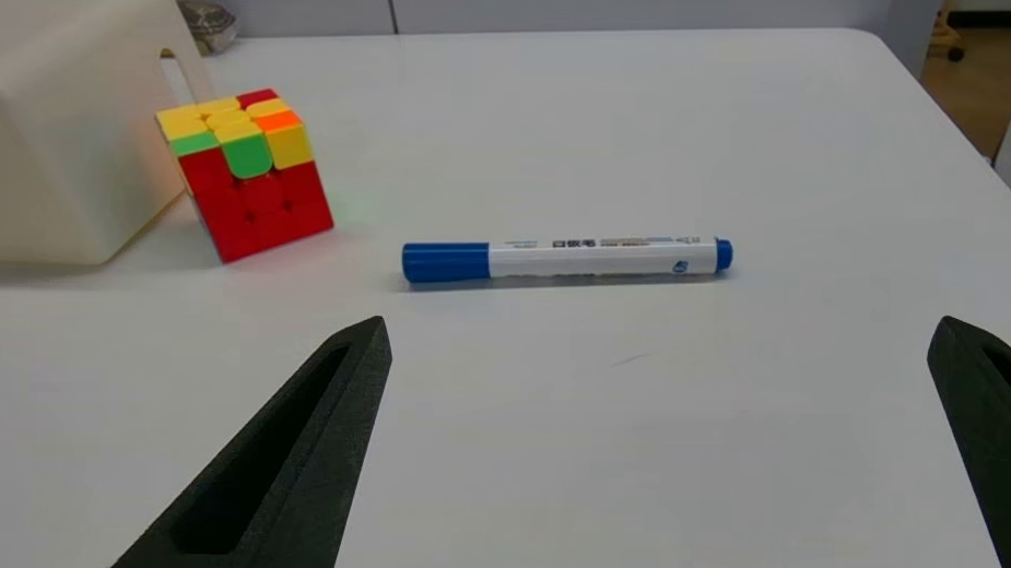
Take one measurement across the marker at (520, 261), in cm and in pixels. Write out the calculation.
Actual size ≈ 16.8 cm
Opposite edges: (401, 264), (731, 256)
Size in the image = √((731 − 401)² + (264 − 256)²) = 330 px
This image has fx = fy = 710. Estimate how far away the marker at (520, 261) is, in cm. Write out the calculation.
Depth = focal length × actual size ÷ size in the image = 710 × 16.8 ÷ 330 = 36.1 cm
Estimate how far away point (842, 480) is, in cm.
28.2
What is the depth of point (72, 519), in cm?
28.1
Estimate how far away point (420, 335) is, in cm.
34.6
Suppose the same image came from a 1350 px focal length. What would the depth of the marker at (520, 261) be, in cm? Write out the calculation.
Depth = focal length × actual size ÷ size in the image = 1350 × 16.8 ÷ 330 = 68.7 cm
